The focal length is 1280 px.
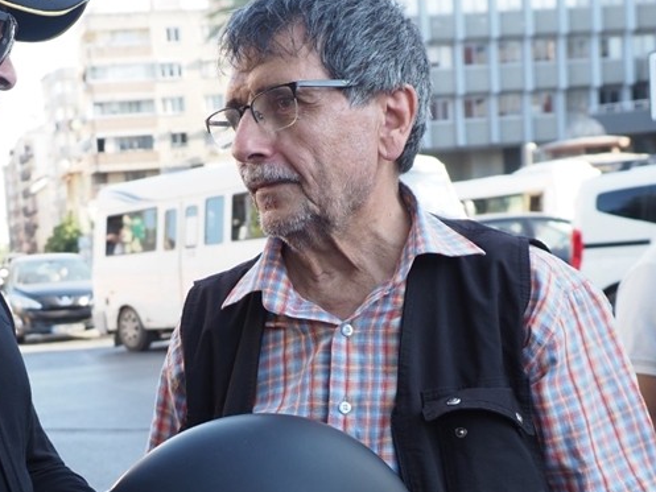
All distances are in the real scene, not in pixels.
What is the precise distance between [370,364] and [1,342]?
57 centimetres

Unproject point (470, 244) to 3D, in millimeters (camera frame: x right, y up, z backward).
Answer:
(219, 0, -2050)

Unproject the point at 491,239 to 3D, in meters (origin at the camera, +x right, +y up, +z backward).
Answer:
(0.25, 0.01, -2.08)

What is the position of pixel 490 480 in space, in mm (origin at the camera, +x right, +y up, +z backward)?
(237, -346, -1898)

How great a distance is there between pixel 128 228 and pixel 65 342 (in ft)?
17.5

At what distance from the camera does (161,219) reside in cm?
1996

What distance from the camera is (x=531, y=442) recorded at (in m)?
1.97

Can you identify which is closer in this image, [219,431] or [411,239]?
[219,431]

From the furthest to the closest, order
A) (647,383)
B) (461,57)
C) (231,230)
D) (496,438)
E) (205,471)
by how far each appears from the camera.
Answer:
(461,57) → (231,230) → (647,383) → (496,438) → (205,471)

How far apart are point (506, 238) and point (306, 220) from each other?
0.32m

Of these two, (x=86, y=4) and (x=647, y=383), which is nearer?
(x=86, y=4)

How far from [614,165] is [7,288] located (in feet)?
41.9

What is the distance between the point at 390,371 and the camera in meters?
2.00

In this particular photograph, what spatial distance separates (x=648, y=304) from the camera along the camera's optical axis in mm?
3211

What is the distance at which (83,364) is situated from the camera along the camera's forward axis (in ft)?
61.5

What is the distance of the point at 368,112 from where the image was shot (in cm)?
213

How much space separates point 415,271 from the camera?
2.05 meters

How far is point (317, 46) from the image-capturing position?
2.10 metres

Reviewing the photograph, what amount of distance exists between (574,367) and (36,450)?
88 centimetres

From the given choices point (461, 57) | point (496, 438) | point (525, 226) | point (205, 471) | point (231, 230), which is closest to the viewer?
point (205, 471)

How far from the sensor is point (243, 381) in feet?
6.88

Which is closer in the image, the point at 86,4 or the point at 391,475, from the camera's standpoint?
the point at 391,475

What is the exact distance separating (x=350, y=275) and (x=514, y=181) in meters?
20.6
